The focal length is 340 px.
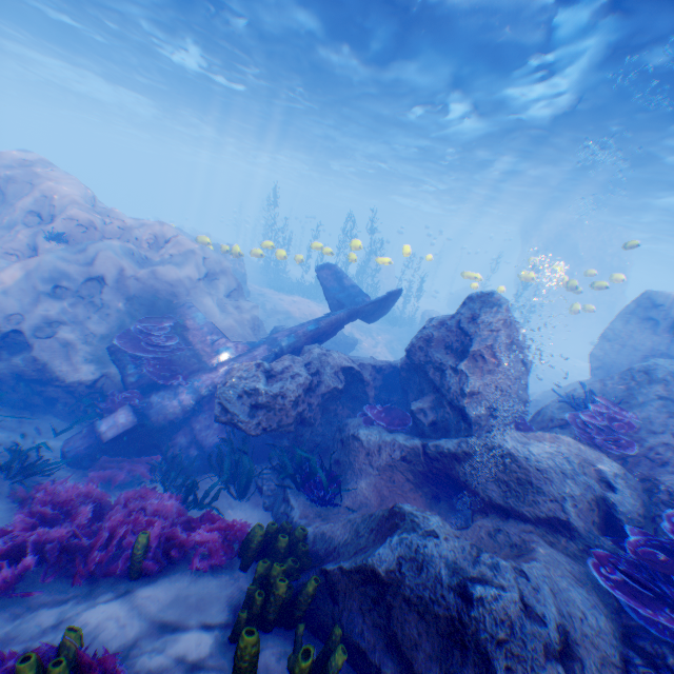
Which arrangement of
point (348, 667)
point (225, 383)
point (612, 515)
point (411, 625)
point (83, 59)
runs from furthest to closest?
point (83, 59) → point (225, 383) → point (612, 515) → point (348, 667) → point (411, 625)

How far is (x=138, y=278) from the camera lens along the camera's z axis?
34.2 feet

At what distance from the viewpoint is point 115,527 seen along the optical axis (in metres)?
4.74

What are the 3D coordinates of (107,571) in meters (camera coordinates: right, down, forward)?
(-2.89, 2.96, 4.26)

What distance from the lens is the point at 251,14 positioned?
13055 mm

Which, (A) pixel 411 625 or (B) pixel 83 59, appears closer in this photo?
(A) pixel 411 625

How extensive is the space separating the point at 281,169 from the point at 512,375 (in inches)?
2001

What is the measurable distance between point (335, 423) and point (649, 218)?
1305 inches

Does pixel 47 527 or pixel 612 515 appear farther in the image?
pixel 612 515

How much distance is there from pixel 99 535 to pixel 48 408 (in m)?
7.10

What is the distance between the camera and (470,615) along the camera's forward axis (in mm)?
3043

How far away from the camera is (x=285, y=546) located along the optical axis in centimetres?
449

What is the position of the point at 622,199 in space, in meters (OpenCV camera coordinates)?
(20.27, -9.74, 23.89)

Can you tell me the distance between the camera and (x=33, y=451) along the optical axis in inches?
301

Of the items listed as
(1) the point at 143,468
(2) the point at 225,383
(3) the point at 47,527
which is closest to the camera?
(3) the point at 47,527

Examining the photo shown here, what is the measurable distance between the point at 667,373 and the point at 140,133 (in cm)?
6371

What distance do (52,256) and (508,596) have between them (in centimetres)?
1233

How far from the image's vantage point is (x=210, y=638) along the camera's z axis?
3.38m

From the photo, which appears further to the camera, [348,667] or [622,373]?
[622,373]

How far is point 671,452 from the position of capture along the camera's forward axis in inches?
219

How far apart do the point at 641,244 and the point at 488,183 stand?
23.4 meters

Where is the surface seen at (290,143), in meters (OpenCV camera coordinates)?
(-4.53, -18.67, 32.56)

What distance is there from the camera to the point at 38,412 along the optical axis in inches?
375
